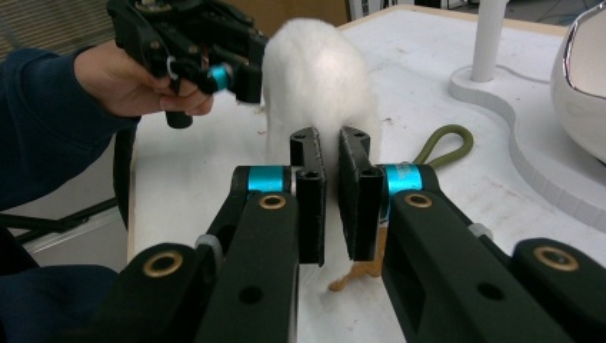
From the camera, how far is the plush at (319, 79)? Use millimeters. I'd say 114 mm.
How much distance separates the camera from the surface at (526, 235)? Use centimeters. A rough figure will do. That's 18 cm.
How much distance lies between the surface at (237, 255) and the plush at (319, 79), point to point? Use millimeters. Roughly 77 mm.
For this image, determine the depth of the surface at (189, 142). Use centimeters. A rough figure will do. The surface at (189, 142) sits about 37 cm away.
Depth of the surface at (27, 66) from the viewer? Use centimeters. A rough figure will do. It's roughly 25 cm from the lens.
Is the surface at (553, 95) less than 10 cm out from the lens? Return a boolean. false
